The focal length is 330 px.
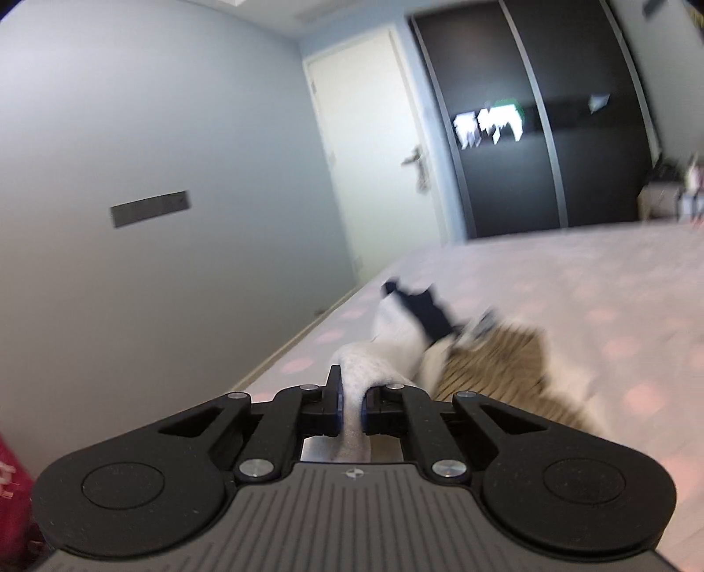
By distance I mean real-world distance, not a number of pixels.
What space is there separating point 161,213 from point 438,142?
1939 mm

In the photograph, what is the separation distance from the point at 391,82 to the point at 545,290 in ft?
7.146

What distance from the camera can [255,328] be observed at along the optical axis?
1790 millimetres

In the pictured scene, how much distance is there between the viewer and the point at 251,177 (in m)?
1.815

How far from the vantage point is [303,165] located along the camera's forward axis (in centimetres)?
228.9

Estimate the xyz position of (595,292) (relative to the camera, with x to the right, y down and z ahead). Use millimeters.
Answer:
(594, -3, 658)

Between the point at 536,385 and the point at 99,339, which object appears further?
the point at 99,339

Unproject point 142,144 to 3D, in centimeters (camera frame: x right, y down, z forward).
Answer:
(-97.6, -68.6, 116.4)

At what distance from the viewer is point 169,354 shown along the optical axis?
1283 mm

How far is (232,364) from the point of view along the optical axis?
161.4cm

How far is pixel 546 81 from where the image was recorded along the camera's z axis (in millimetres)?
1740

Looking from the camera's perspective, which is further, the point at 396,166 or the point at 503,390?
the point at 396,166

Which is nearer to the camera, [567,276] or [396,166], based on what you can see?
[567,276]

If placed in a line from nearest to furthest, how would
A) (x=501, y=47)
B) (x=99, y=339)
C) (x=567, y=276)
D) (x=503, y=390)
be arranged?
(x=503, y=390) → (x=567, y=276) → (x=99, y=339) → (x=501, y=47)

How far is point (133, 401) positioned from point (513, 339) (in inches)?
54.30

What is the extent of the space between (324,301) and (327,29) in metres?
2.364

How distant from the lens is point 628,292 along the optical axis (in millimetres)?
598

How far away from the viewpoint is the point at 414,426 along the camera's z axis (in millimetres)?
77

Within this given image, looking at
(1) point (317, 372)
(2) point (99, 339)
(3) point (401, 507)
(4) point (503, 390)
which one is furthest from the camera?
(2) point (99, 339)

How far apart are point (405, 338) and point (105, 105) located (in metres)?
1.574

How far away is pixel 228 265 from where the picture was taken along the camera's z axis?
1.643 m

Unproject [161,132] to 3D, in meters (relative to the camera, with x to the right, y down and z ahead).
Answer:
(-0.941, -0.782, 1.251)

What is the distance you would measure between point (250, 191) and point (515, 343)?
1.773 meters
